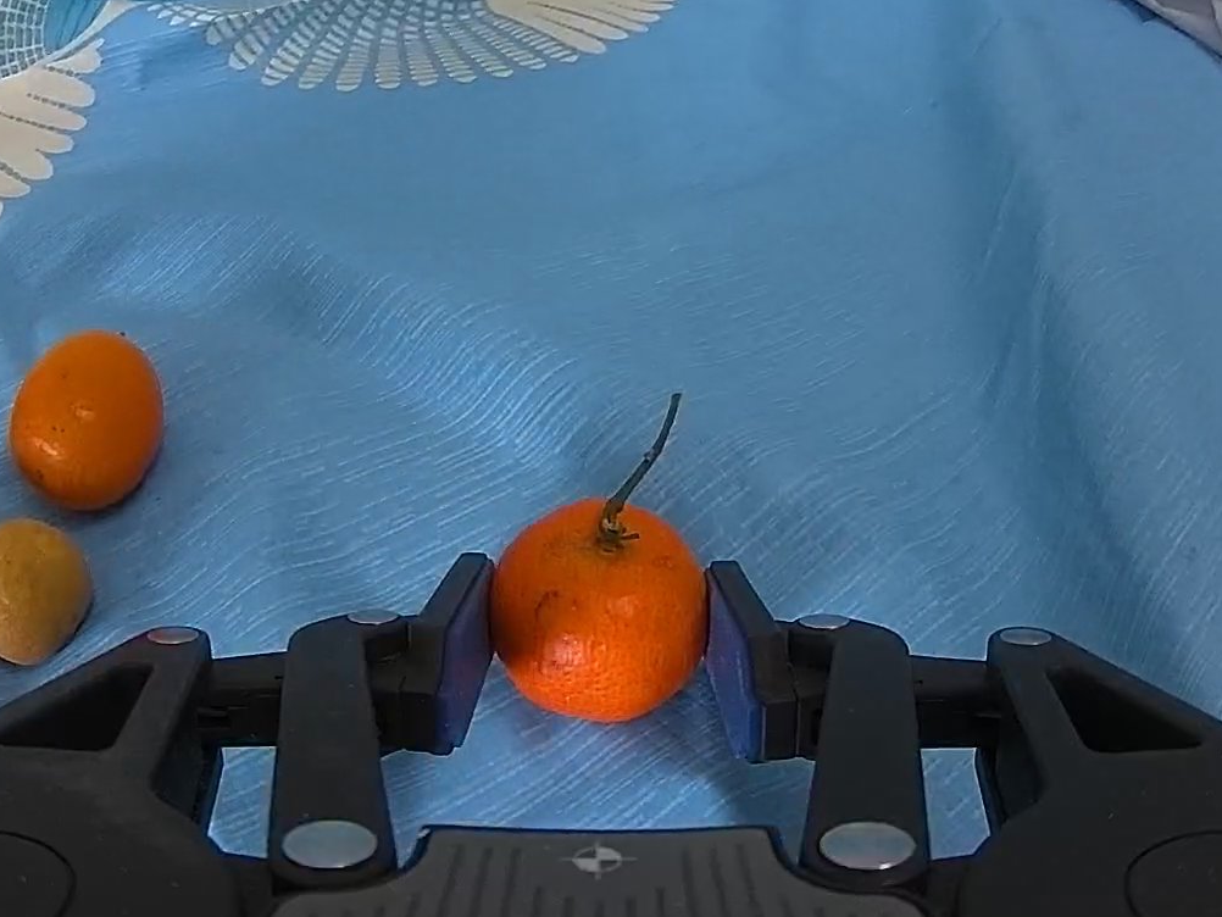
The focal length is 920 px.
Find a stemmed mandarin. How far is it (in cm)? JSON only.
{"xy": [600, 611], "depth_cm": 12.0}
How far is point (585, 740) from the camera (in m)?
0.135
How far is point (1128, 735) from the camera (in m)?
0.072
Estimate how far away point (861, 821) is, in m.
0.061
